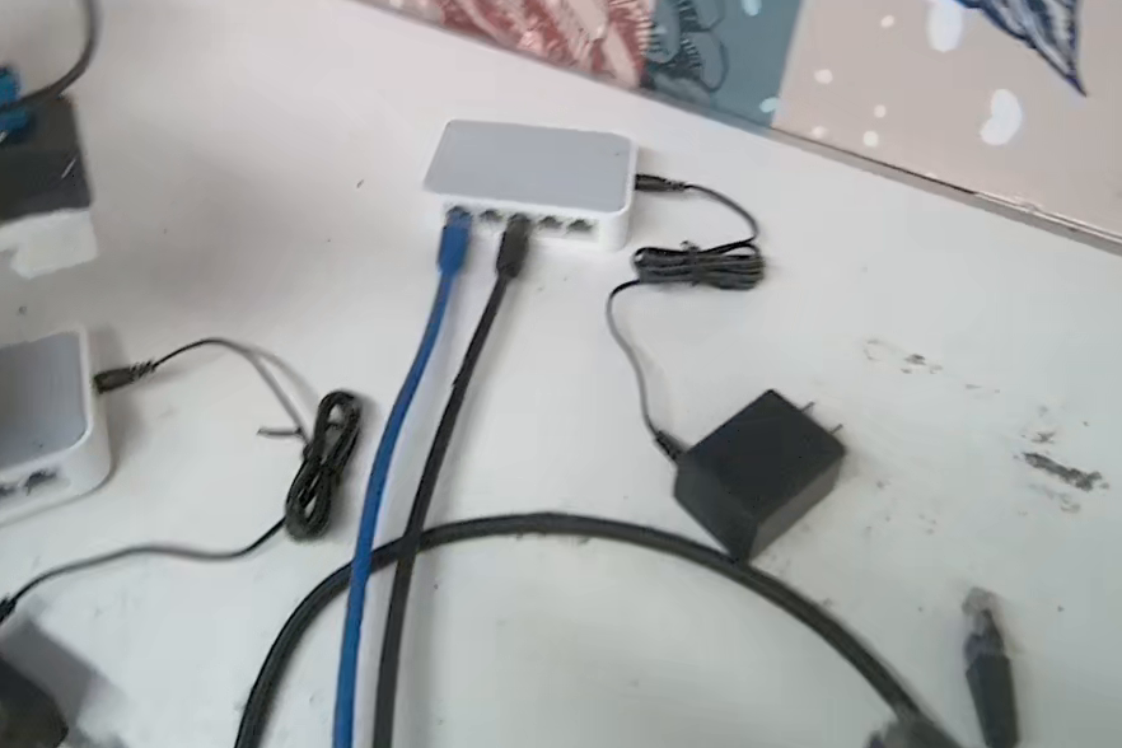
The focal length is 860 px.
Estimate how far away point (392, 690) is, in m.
0.26
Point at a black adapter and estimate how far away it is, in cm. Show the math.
Location: (756, 470)
Opposite edges: (698, 521), (814, 421)
Apparent span = sqrt((814 - 698)^2 + (521 - 421)^2) = 153 px
Real span ≈ 5.4 cm
Distance from the camera = focal length * real span / apparent span = 860 * 5.4 / 153 = 30.4 cm
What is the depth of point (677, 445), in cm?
32.1
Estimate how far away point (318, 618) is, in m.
0.29
